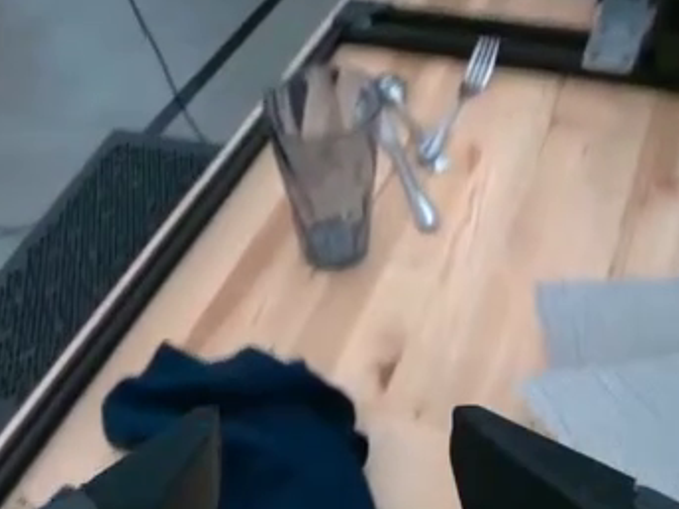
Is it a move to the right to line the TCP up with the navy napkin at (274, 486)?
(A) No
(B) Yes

(A)

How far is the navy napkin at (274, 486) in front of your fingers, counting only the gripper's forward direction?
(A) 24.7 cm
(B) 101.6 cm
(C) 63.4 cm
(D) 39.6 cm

(A)

